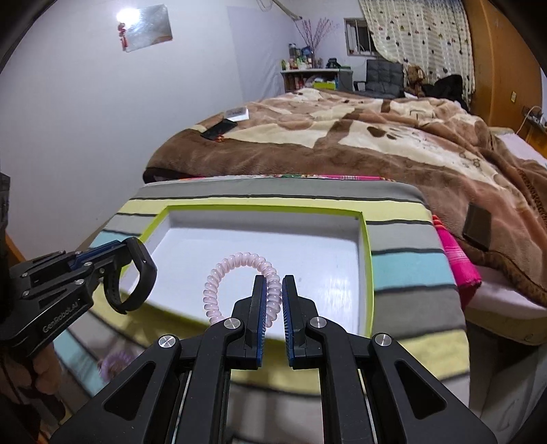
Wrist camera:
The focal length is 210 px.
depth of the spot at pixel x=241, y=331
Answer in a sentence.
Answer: The estimated depth of the spot at pixel x=241, y=331 from the camera is 7.2 cm.
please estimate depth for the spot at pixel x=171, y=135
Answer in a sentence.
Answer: Along the camera's viewing axis, the spot at pixel x=171, y=135 is 138.1 cm out.
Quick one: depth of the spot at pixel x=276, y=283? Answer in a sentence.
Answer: Seen from the camera, the spot at pixel x=276, y=283 lies at a depth of 12.4 cm.
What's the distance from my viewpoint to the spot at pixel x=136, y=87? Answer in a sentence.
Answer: The spot at pixel x=136, y=87 is at a depth of 97.8 cm.
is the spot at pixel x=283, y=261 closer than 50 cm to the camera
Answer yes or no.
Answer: yes
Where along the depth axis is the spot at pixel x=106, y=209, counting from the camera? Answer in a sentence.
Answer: Along the camera's viewing axis, the spot at pixel x=106, y=209 is 116.7 cm out.
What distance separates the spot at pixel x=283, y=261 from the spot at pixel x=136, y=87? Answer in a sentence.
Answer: The direct distance between the spot at pixel x=283, y=261 and the spot at pixel x=136, y=87 works out to 158.5 cm.
